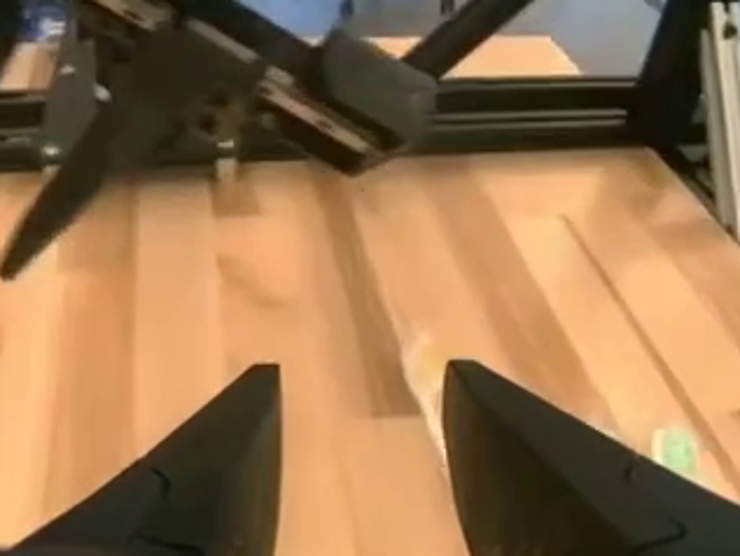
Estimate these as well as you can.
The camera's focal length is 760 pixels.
Operator: I need to know which of pixel (605,190) and pixel (339,253) is farther from the camera.
Robot: pixel (605,190)
Operator: Pick the farther one: pixel (288,38) or pixel (580,258).
Robot: pixel (580,258)
Operator: Tell me the distance from the camera to pixel (159,400).
Robot: 13.6 inches
Operator: Depth estimate for pixel (113,113), please.
Robot: 7.3 inches
